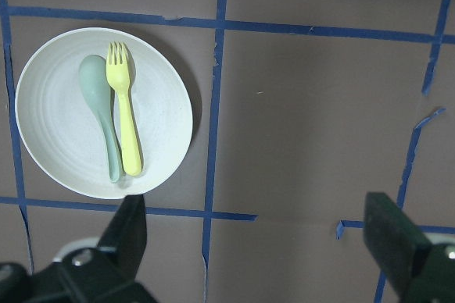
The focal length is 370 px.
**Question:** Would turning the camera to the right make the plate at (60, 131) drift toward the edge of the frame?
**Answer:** Yes.

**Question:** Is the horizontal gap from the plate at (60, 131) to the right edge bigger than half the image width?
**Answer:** Yes.

